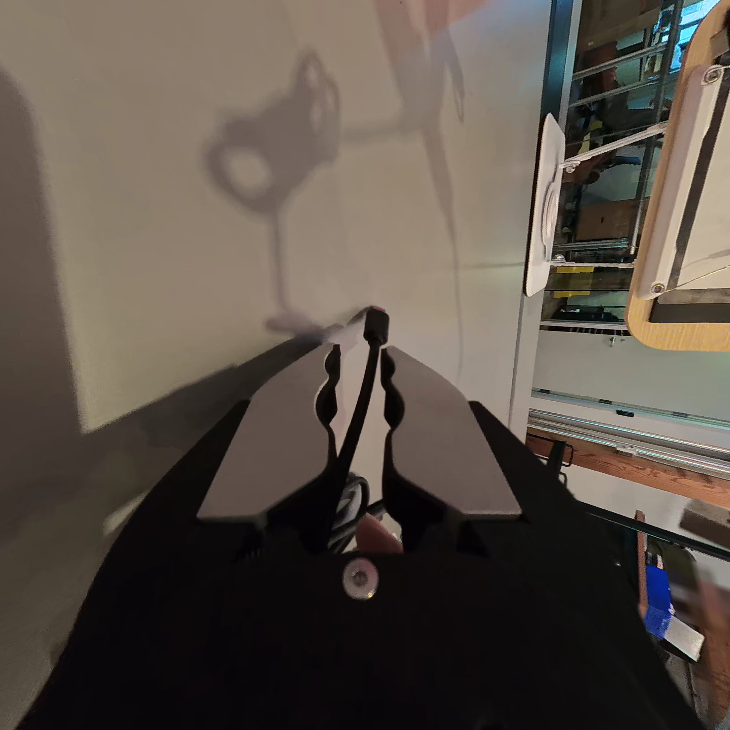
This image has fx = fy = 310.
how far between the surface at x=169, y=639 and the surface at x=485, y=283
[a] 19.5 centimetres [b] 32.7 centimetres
b
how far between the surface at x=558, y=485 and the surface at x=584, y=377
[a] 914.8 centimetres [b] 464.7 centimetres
b
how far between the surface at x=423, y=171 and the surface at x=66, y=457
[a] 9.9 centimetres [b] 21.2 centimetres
b
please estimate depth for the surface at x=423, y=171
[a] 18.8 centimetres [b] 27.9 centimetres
a
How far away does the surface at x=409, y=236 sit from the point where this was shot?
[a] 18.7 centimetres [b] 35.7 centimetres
a
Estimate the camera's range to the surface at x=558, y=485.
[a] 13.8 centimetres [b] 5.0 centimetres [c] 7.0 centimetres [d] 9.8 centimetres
c
